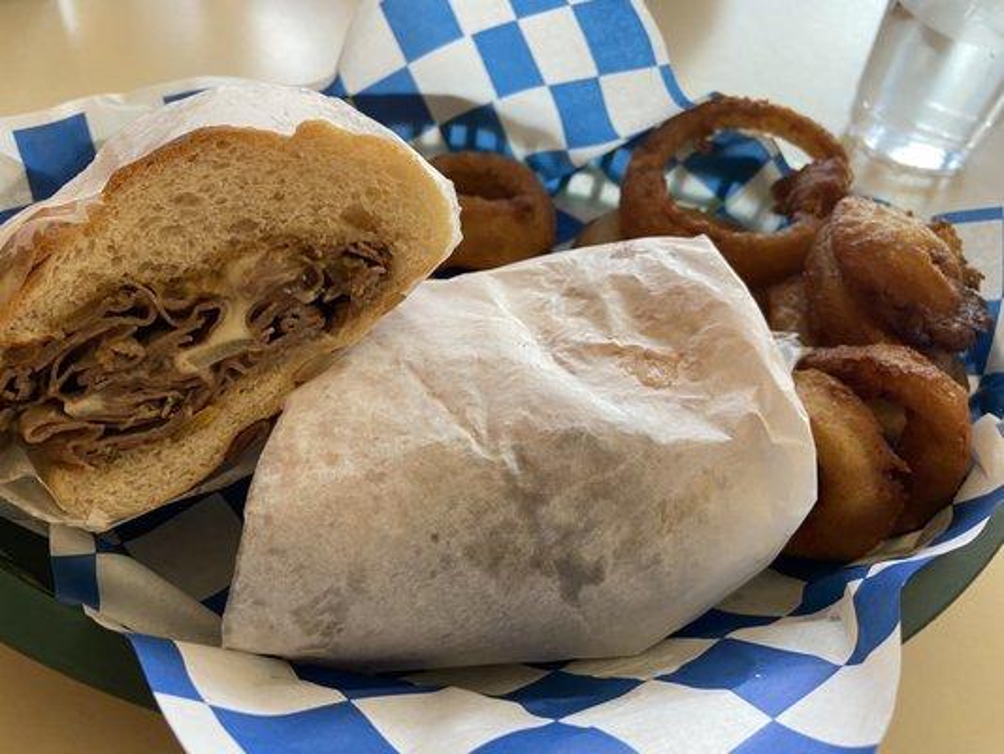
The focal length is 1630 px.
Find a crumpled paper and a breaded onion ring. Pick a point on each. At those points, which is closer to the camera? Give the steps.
Crumpled paper: at (530, 470), depth ≈ 37.9 cm
Breaded onion ring: at (788, 191), depth ≈ 54.9 cm
Depths: 37.9 < 54.9
Answer: crumpled paper
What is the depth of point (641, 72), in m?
0.558
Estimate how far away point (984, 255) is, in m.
0.506
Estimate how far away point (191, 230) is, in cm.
39.2
